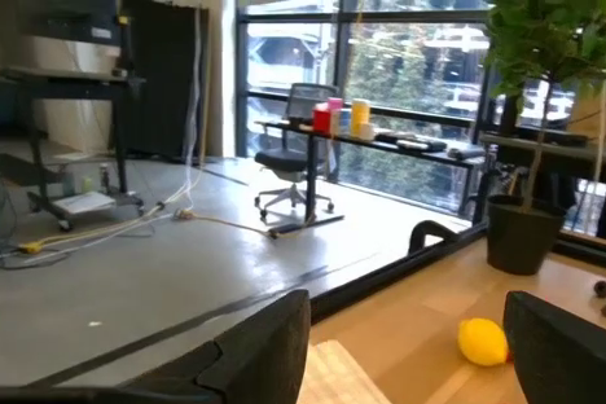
**Question:** For the lemon to come in line with the fixed gripper, does it have to move right? (Y/N)
**Answer:** N

**Question:** If the gripper moves 6.5 inches straight forward, do its fingertips undershoot the position level with the lemon? (Y/N)
**Answer:** Y

**Question:** The gripper should steer clear of the lemon. Does that mean moving down or up in the image?
**Answer:** up

